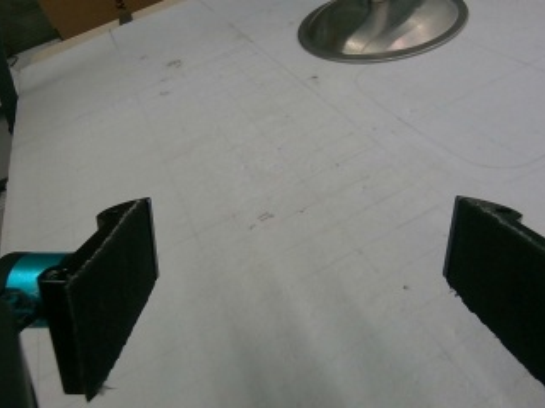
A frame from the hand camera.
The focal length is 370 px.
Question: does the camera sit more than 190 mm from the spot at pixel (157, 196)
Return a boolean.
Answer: true

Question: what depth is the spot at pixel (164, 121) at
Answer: ~305 mm

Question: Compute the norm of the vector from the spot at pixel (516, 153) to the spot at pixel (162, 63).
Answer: ~324 mm

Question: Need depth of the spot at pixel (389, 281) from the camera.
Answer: ~172 mm

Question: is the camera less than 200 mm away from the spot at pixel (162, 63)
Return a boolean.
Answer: false

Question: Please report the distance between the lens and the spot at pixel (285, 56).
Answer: ~336 mm

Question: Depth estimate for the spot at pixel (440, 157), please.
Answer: ~217 mm

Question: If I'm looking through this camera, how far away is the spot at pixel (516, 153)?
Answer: ~207 mm

